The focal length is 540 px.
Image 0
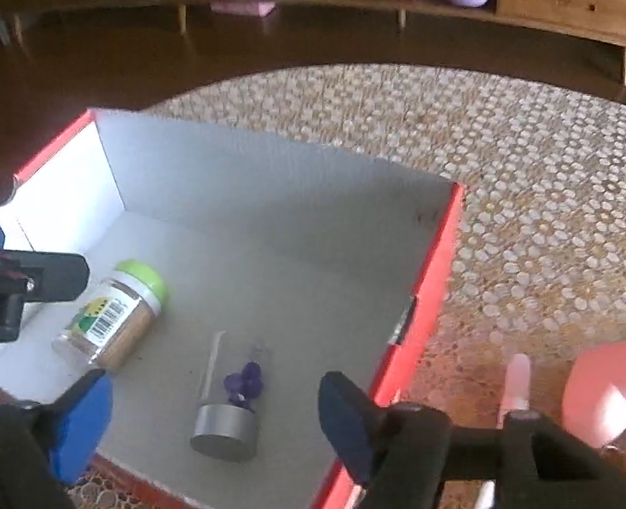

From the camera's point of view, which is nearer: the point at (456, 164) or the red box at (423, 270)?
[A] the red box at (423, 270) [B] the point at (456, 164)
[A] the red box at (423, 270)
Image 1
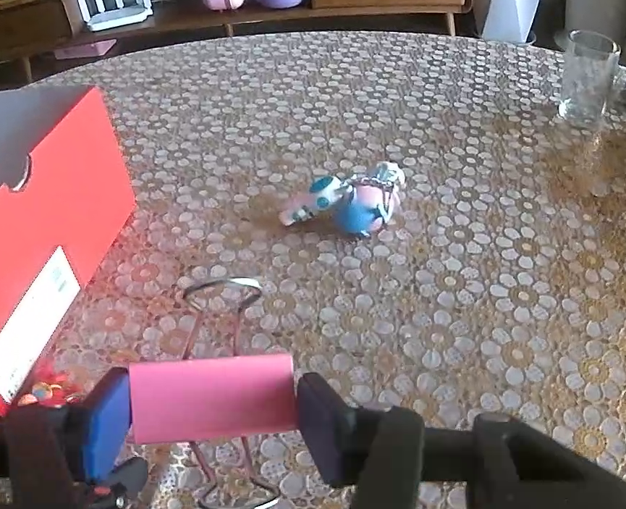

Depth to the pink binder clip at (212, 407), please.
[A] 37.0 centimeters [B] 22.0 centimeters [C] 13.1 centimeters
[C] 13.1 centimeters
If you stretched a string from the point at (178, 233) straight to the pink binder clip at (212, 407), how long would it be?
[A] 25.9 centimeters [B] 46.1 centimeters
[A] 25.9 centimeters
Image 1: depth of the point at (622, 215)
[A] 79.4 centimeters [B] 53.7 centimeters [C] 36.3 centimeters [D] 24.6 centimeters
[C] 36.3 centimeters
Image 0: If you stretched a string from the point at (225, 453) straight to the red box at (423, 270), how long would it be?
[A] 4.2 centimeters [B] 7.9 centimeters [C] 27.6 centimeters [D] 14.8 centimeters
[D] 14.8 centimeters
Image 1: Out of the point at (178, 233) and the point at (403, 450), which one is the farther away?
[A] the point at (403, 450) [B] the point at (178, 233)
[B] the point at (178, 233)
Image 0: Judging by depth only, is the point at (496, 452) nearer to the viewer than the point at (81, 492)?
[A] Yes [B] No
[A] Yes
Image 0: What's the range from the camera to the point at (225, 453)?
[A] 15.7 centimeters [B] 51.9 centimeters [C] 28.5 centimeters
[C] 28.5 centimeters
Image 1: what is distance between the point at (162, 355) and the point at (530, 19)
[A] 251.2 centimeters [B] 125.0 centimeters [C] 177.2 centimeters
[C] 177.2 centimeters
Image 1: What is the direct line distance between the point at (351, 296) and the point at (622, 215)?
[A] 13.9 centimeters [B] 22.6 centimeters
[B] 22.6 centimeters
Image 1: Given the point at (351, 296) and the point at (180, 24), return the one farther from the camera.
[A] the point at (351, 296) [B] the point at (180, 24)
[B] the point at (180, 24)
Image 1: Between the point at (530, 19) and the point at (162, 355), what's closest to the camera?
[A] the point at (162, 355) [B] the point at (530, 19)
[A] the point at (162, 355)
